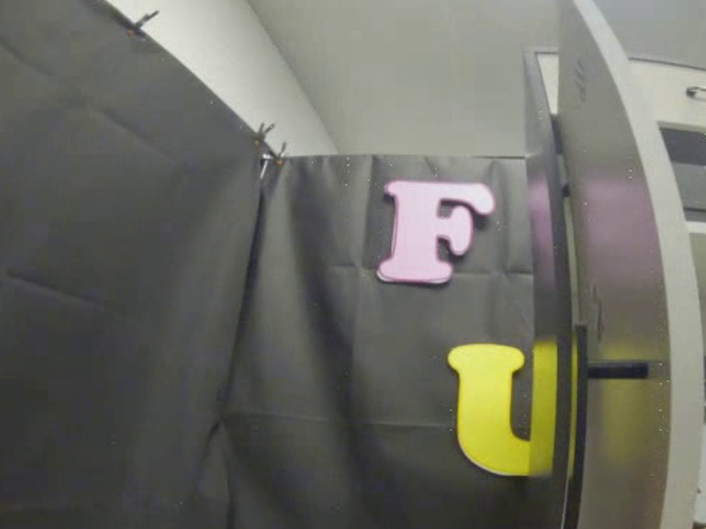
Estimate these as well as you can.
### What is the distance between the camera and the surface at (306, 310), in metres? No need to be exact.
1.17

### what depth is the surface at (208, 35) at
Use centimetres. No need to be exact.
166

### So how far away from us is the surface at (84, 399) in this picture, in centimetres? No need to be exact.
68

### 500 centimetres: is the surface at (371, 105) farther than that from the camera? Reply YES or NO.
NO

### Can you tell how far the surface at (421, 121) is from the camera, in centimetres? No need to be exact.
295

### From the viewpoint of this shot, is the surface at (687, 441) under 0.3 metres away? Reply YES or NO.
YES

